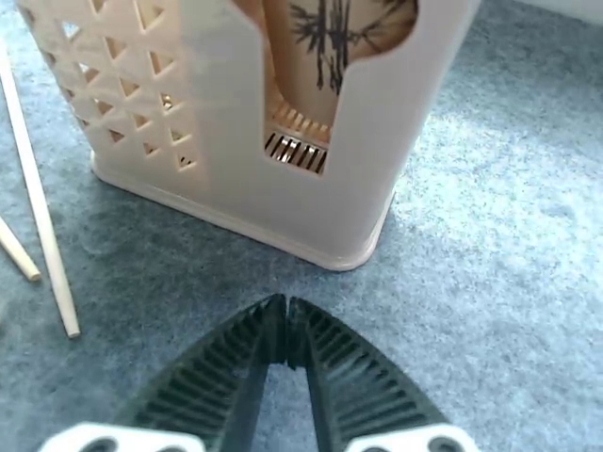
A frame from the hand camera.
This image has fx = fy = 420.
Operator: How far does the point at <380, 116> lie from the point of view of this shot? I need it in meters.
Robot: 0.115
Operator: How far does the point at <209, 185> lie from the point of view of this shot? I need it in meters.
Robot: 0.175
Operator: How far does the point at <41, 291> lie from the point of view of this shot? I need it in meters.
Robot: 0.168
Operator: How far does the point at <444, 394> lie from the point of view of this shot? I need it in meters.
Robot: 0.164
Operator: How far does the point at <256, 285> lie from the point of view of this shot? I need it in meters.
Robot: 0.180
Operator: How far does the point at <89, 33> lie from the point of view of this shot? I need it in meters.
Robot: 0.131
Operator: Roughly how far is the point at <256, 285> from the point at <209, 185> in the actual scene? I need it in meters.
Robot: 0.047
Operator: what's the real distance the point at <89, 33> to the point at <41, 291>
I need it in meters.
Robot: 0.101
